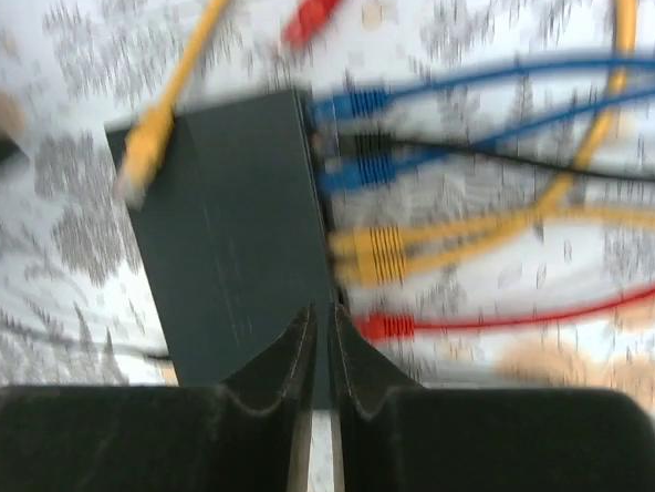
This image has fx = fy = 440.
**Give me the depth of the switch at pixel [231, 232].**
Approx. 8.1 inches

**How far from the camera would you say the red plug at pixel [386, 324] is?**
Approx. 8.6 inches

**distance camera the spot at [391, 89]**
Approx. 7.6 inches

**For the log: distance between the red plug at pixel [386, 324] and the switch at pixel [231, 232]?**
Approx. 3.5 inches

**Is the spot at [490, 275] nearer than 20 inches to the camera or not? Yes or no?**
Yes

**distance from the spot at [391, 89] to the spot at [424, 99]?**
Approx. 0.6 inches

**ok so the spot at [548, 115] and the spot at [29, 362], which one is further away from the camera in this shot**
The spot at [29, 362]

